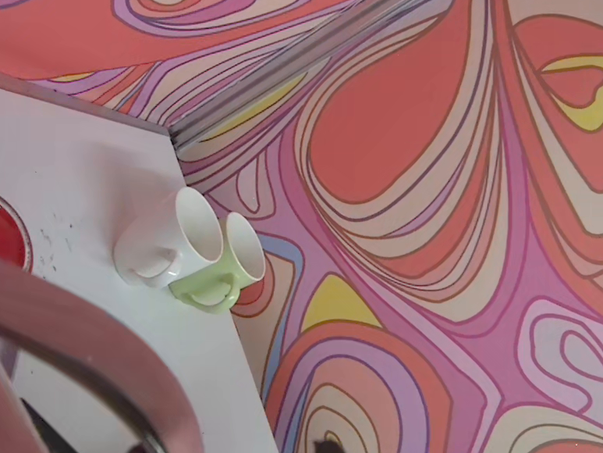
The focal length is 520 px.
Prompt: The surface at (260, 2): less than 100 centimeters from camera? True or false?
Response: True

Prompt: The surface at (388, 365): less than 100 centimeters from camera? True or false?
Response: True

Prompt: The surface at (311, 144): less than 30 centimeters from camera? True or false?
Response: False

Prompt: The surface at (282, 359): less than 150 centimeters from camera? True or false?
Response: True

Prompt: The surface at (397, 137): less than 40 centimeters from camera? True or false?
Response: False

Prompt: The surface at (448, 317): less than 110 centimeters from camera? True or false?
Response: True

